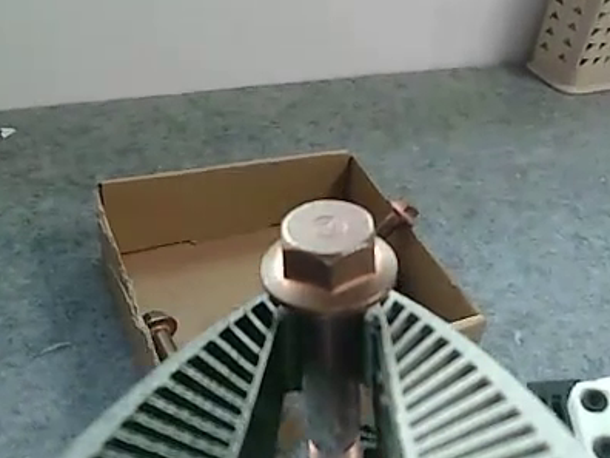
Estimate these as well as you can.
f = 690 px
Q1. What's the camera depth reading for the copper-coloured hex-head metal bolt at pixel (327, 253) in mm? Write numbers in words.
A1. one hundred four millimetres

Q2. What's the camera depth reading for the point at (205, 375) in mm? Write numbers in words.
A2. one hundred seven millimetres

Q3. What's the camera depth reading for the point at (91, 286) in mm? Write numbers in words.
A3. three hundred eighty-three millimetres

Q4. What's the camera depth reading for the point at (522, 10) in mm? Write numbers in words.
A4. six hundred forty-three millimetres

